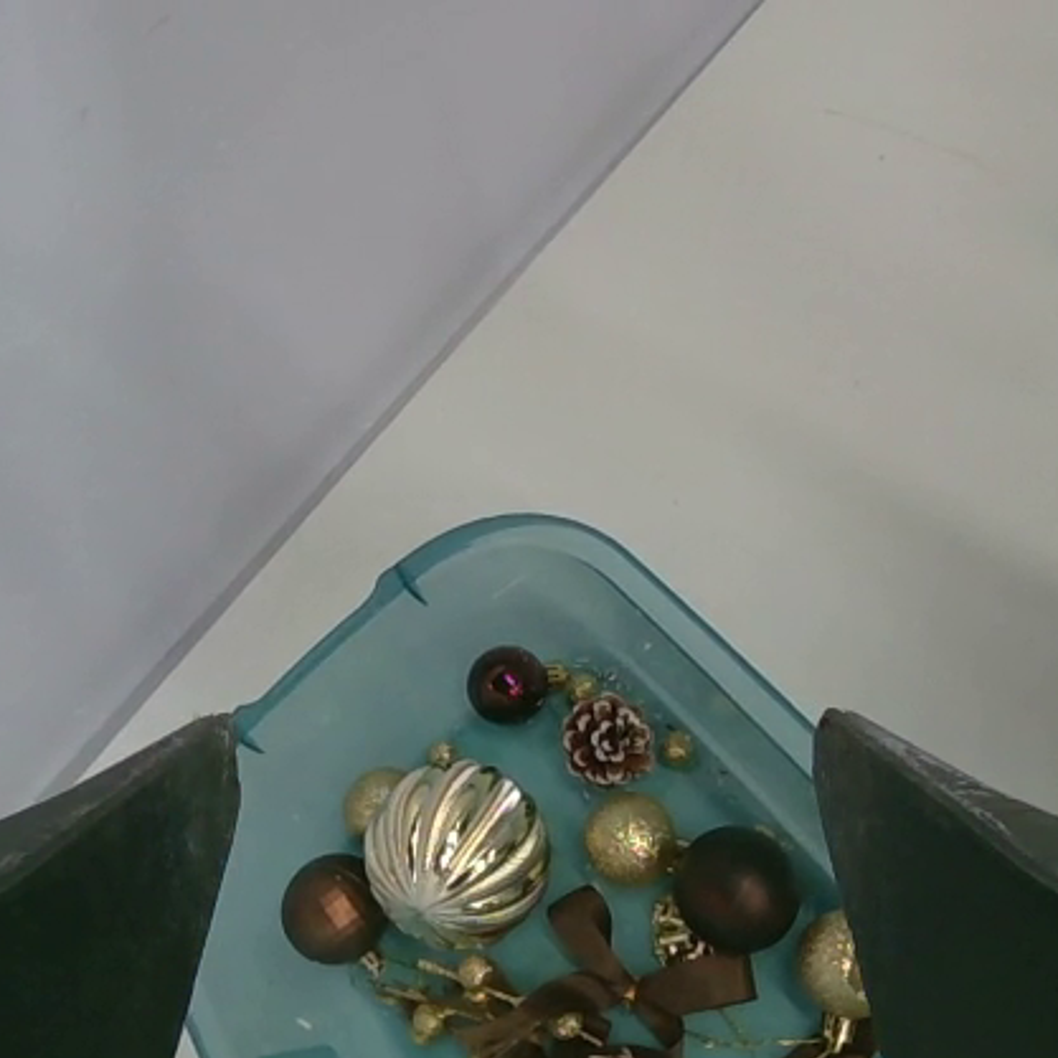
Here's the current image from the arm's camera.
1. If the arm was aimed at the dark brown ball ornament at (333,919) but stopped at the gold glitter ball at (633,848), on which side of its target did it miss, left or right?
Right
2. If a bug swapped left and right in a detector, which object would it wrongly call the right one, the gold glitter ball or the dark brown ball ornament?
The dark brown ball ornament
